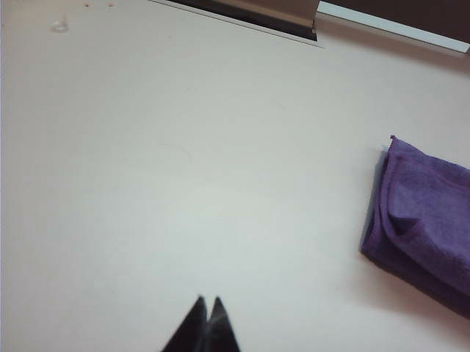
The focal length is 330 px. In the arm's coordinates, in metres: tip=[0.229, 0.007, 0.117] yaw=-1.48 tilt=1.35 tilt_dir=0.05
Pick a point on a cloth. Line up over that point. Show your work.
Cloth: pixel (416, 238)
Spot straight below the gripper: below the image
Gap right in the image ≈ 0.130 m
Gap up in the image ≈ 0.088 m
Image right, in the arm's axes = (cos(yaw), sin(yaw)) = (cos(-1.48), sin(-1.48)) = (0.091, -0.996)
Image up, in the arm's axes = (-sin(yaw), cos(yaw)) = (0.996, 0.091)
Move = gap right * image right + gap up * image up = 0.130 * (0.091, -0.996) + 0.088 * (0.996, 0.091) = (0.099, -0.121) m
Goal = tip + move = (0.229, 0.007) + (0.099, -0.121) = (0.328, -0.114) m
Distance to move = sqrt(0.099^2 + (-0.121)^2) = 0.156 m
Already lined up (within 0.02 m)? 0.156 >= 0.02, so no
